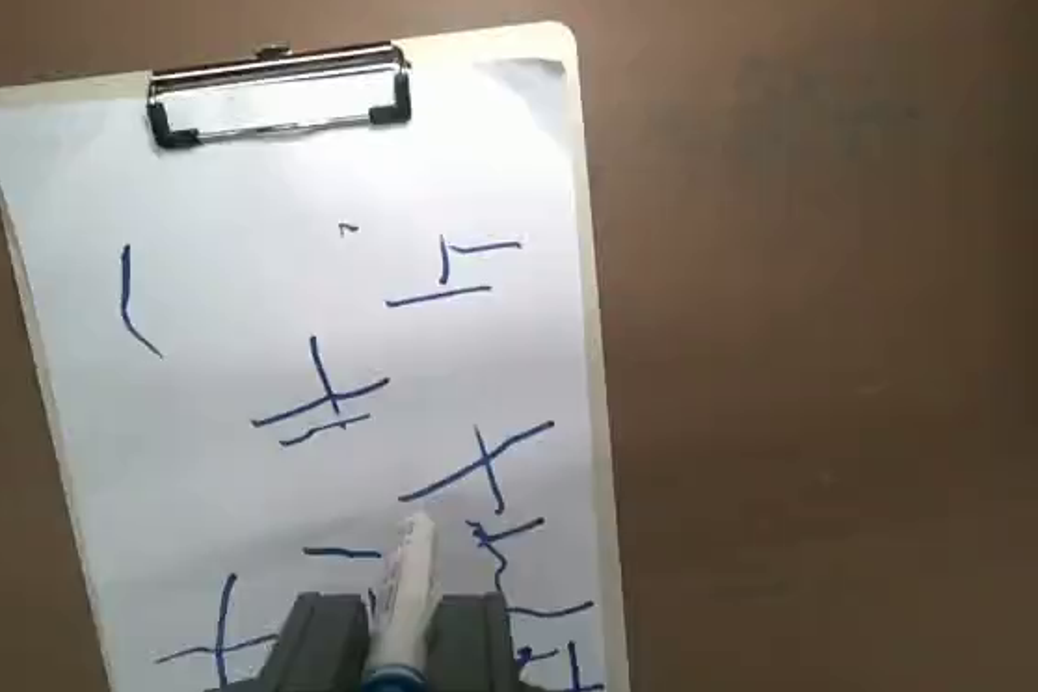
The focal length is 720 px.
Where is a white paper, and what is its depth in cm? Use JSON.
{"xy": [266, 248], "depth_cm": 27.5}
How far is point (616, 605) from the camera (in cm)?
30.8
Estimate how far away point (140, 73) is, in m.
0.26
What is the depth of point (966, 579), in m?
0.31
